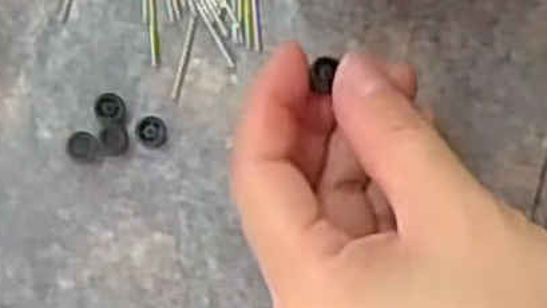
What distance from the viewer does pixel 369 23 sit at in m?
0.317

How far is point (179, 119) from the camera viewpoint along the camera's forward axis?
30.8 cm

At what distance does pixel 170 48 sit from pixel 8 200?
66mm

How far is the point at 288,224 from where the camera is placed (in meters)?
0.240

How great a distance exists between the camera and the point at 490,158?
0.312m

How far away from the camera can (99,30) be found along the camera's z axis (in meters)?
0.311

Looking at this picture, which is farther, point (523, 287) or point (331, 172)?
point (331, 172)

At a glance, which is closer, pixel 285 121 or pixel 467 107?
pixel 285 121

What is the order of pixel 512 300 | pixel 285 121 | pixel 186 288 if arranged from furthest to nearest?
pixel 186 288
pixel 285 121
pixel 512 300

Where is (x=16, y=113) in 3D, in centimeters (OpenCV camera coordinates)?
(-7.6, -1.2, 30.4)

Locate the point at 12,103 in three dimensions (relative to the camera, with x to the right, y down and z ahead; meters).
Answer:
(-0.077, -0.015, 0.304)

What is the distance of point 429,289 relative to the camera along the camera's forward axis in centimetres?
22.7

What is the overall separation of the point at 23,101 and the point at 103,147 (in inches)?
1.12

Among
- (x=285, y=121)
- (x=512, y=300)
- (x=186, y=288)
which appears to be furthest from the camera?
(x=186, y=288)

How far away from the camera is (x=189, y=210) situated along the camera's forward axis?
11.92 inches

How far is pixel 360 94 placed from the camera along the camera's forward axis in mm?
258

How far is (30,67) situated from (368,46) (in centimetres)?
10.1

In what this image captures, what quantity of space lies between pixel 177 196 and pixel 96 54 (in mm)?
49

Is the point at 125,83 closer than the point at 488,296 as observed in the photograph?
No

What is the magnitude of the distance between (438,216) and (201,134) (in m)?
0.094

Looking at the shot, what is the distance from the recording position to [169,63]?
311 mm

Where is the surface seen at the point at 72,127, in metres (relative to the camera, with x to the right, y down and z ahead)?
(-0.059, -0.008, 0.302)

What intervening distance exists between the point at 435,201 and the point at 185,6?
112 mm
